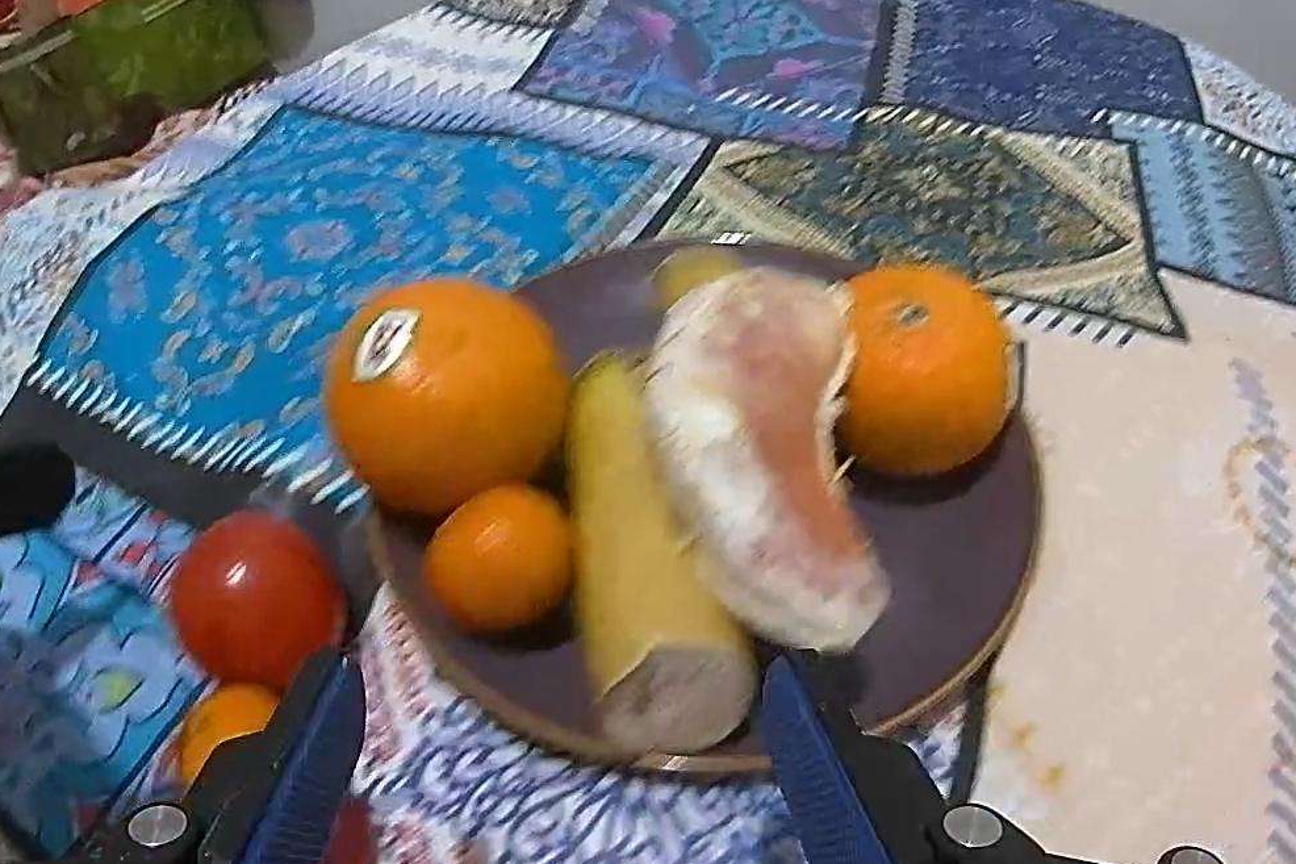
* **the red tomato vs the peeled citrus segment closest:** The peeled citrus segment.
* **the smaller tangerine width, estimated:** 1.5 inches.
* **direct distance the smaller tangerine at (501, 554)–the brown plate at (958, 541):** 4.9 inches.
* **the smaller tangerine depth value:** 7.4 inches.
